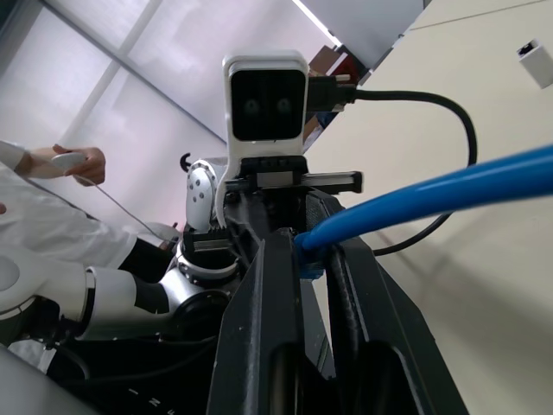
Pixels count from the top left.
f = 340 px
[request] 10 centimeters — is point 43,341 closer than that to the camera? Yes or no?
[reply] No
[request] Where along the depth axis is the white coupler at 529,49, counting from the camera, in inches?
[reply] Approx. 10.2 inches
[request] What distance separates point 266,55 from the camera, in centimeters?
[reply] Approx. 16.5 centimeters
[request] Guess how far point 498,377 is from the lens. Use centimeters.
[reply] Approx. 18.2 centimeters
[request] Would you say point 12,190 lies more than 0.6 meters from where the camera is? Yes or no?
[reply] Yes
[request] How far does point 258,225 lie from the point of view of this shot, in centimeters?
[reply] Approx. 15.6 centimeters
